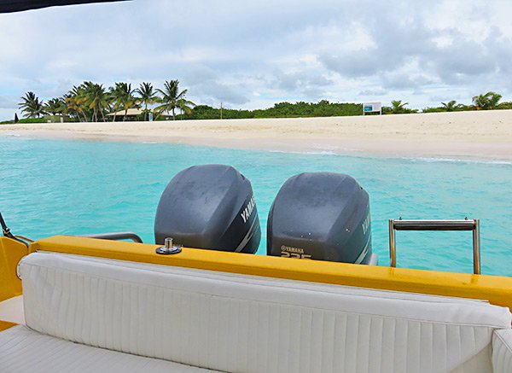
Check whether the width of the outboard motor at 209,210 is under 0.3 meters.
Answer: No
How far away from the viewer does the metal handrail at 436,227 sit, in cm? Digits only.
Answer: 296.3
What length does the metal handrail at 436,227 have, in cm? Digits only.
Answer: 42.1
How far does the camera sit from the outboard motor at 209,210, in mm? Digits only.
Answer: 3911
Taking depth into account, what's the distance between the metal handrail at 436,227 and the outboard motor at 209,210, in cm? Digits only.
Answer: 147.4
